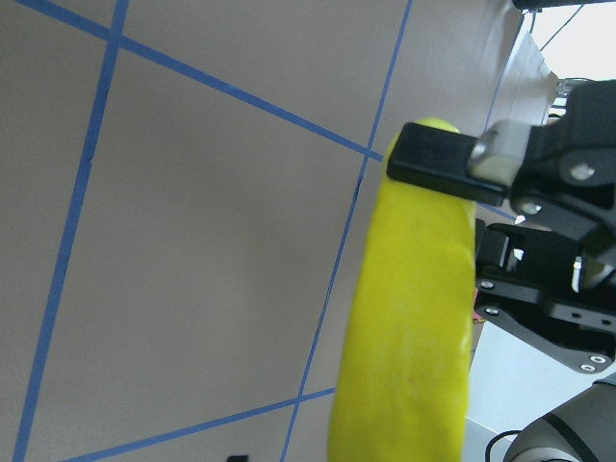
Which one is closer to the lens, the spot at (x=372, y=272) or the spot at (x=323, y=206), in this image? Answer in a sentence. Looking at the spot at (x=372, y=272) and the spot at (x=323, y=206), the camera sits closer to the spot at (x=372, y=272).
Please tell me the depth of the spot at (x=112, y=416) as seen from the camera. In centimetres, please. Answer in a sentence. Measured from the camera, the spot at (x=112, y=416) is 45.9 cm away.
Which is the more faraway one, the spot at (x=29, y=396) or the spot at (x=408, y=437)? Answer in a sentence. Out of the spot at (x=29, y=396) and the spot at (x=408, y=437), the one further from the camera is the spot at (x=29, y=396).
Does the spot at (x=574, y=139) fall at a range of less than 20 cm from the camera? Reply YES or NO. YES
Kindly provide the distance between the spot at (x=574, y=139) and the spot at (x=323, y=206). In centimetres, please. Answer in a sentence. Going straight from the spot at (x=574, y=139) to the spot at (x=323, y=206) covers 51.6 cm.
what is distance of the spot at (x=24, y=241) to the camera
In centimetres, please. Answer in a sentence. Measured from the camera, the spot at (x=24, y=241) is 35.7 cm away.
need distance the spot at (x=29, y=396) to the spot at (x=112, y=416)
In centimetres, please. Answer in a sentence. The real-world distance between the spot at (x=29, y=396) and the spot at (x=112, y=416) is approximately 9.3 cm.
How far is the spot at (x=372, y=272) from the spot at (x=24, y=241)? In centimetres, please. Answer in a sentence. A string stretched from the spot at (x=372, y=272) to the spot at (x=24, y=241) would measure 33.0 cm.
